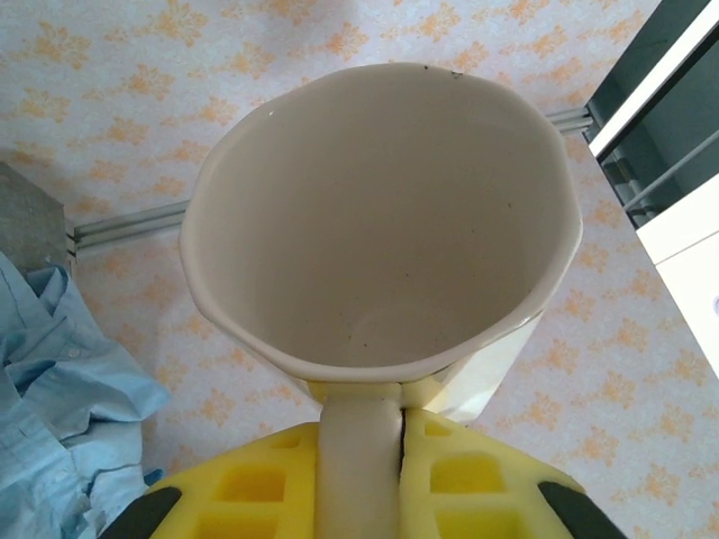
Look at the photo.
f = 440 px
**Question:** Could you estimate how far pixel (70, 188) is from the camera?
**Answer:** 26.1 inches

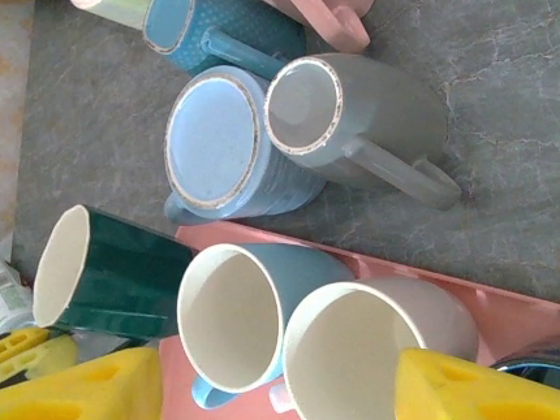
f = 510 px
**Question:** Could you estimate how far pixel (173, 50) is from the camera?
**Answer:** 13.1 inches

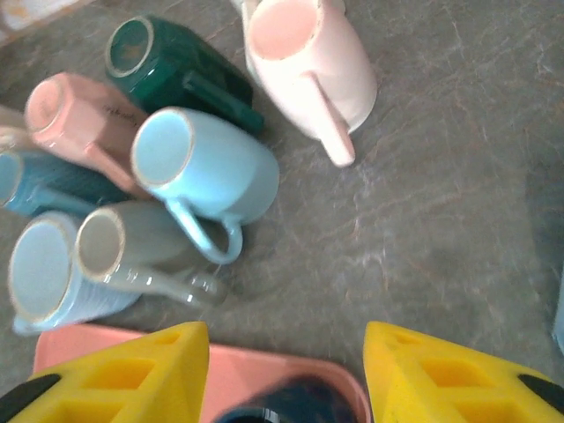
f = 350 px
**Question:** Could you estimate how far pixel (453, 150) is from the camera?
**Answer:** 10.1 inches

